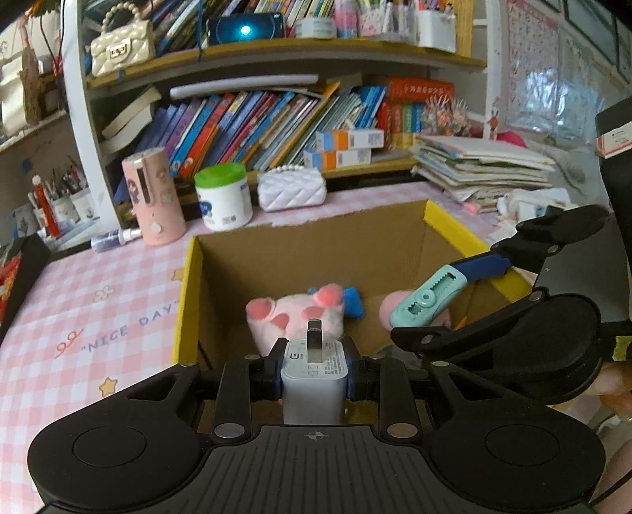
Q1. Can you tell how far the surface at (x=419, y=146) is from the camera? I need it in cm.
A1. Approx. 63.7 centimetres

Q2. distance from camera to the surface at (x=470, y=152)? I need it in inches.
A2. Approx. 18.4 inches

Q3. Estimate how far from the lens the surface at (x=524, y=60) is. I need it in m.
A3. Approx. 0.827 metres

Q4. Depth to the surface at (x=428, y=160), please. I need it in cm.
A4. Approx. 58.7 centimetres

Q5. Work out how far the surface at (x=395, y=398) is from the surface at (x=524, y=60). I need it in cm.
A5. Approx. 156.2 centimetres

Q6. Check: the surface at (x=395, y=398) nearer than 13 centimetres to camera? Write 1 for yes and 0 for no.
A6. 1

